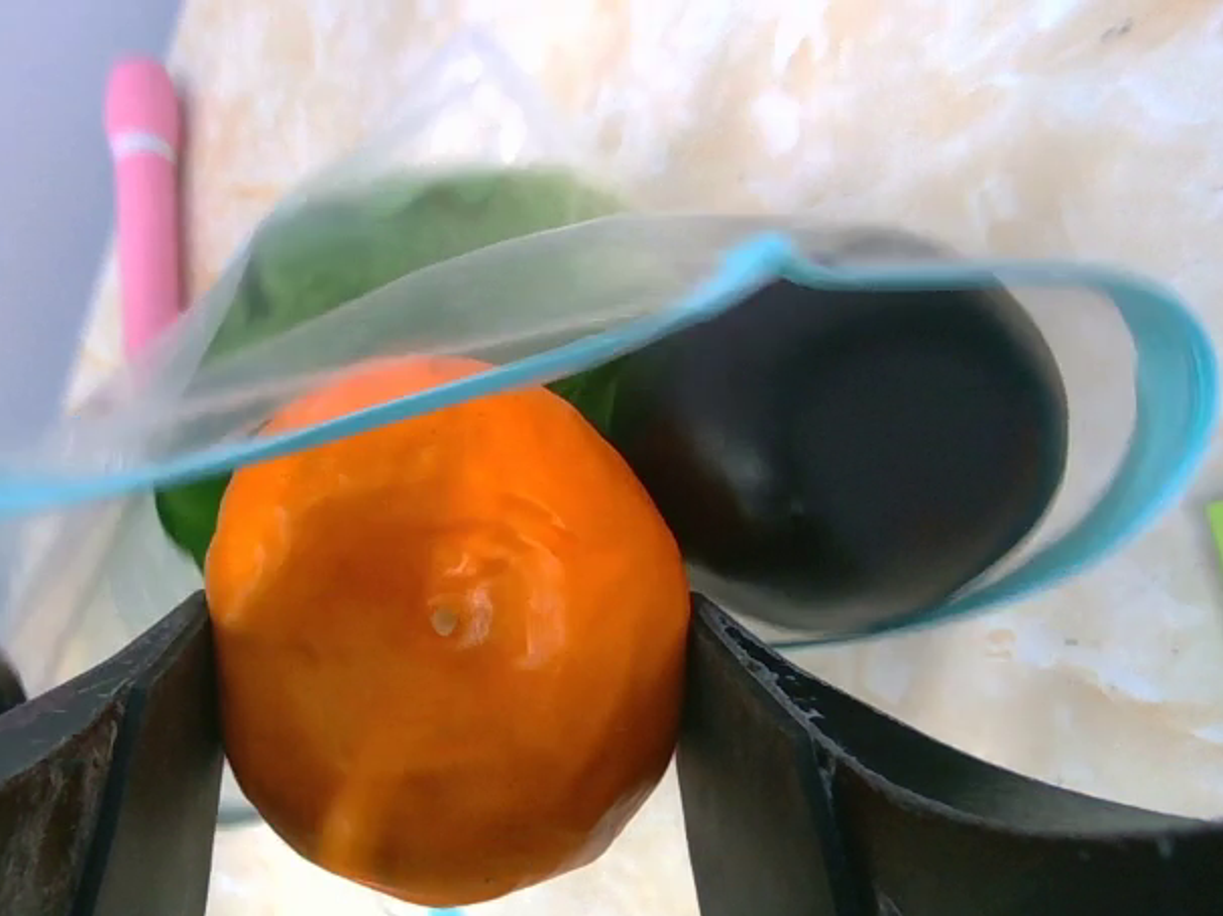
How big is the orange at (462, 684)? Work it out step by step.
Physical size: about 6.0 cm
Endpoints: (384, 428), (523, 884)
Size in pixels = sqrt((523 - 384)^2 + (884 - 428)^2) = 477 px
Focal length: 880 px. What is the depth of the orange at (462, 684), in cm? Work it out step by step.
Distance = focal length * physical size / size in pixels = 880 * 6.0 / 477 = 11.1 cm
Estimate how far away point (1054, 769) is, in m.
0.223
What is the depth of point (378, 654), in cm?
10.8
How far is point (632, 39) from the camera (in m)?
0.348
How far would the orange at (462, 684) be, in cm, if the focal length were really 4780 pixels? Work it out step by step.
Distance = focal length * physical size / size in pixels = 4780 * 6.0 / 477 = 60.1 cm
